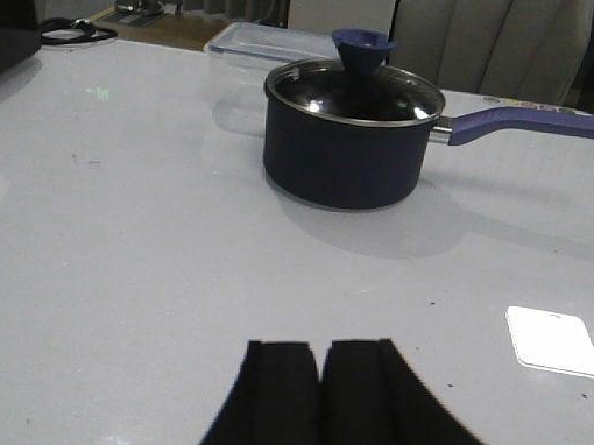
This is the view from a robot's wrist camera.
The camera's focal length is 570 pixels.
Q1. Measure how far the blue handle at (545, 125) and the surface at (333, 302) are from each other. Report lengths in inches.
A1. 10.5 inches

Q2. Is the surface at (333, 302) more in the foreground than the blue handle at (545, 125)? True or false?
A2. True

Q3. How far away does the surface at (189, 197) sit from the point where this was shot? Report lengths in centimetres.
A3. 52.5 centimetres

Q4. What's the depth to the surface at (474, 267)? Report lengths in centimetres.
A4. 48.4 centimetres

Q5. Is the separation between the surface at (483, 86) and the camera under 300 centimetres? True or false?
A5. True

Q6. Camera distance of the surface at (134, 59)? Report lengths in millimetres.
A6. 829 millimetres

